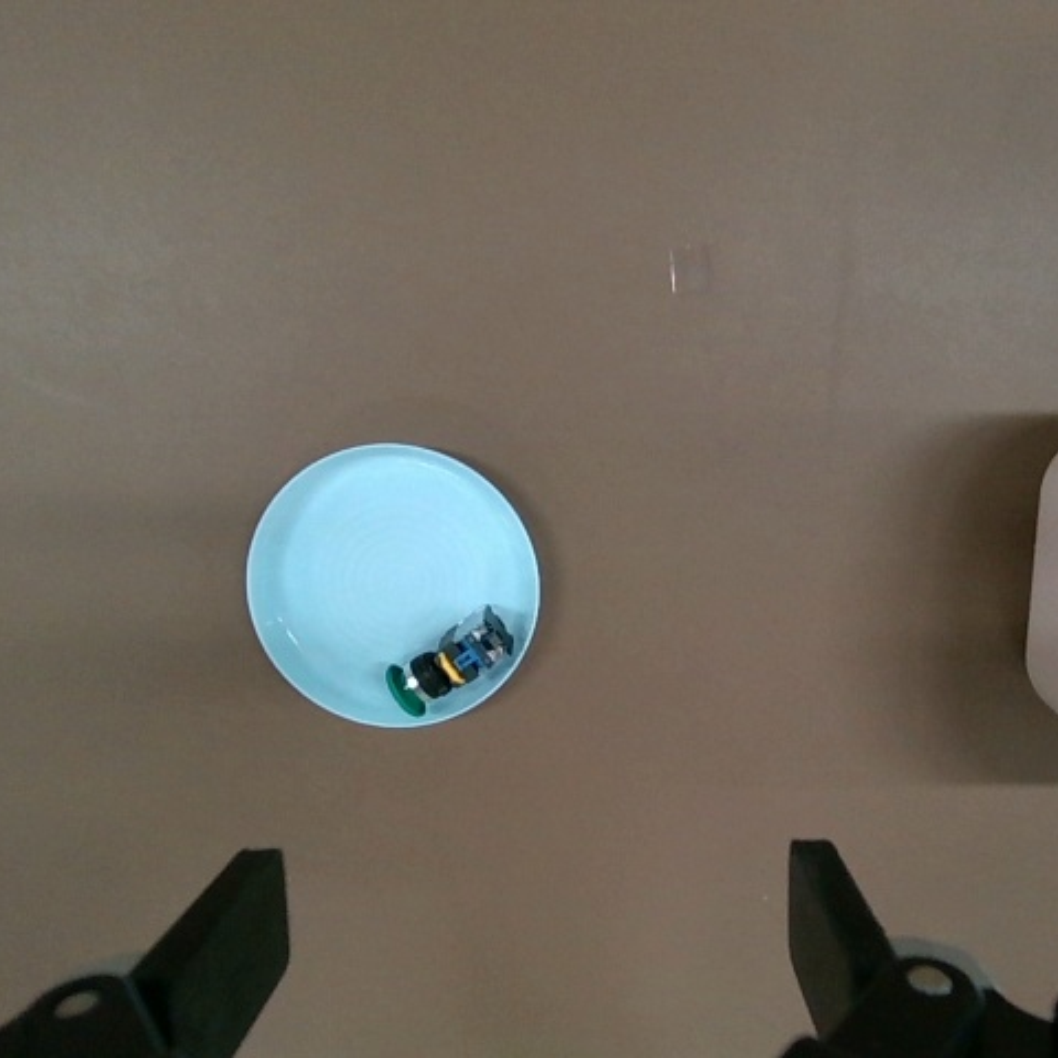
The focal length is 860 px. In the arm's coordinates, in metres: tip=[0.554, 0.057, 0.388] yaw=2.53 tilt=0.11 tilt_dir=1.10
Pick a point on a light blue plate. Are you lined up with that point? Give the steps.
Light blue plate: pixel (386, 541)
Going straight down, the gripper lands at: (572, 517)
Gap right in the image ≈ -0.121 m
Gap up in the image ≈ -0.013 m
Image right, in the arm's axes = (cos(yaw), sin(yaw)) = (cos(2.53), sin(2.53)) = (-0.819, 0.574)
Image up, in the arm's axes = (-sin(yaw), cos(yaw)) = (-0.574, -0.819)
Move = gap right * image right + gap up * image up = -0.121 * (-0.819, 0.574) + (-0.013) * (-0.574, -0.819) = (0.107, -0.059) m
Goal = tip + move = (0.554, 0.057) + (0.107, -0.059) = (0.661, -0.002) m
Distance to move = sqrt(0.107^2 + (-0.059)^2) = 0.122 m
Lined up (within 0.02 m)? 0.122 >= 0.02, so no
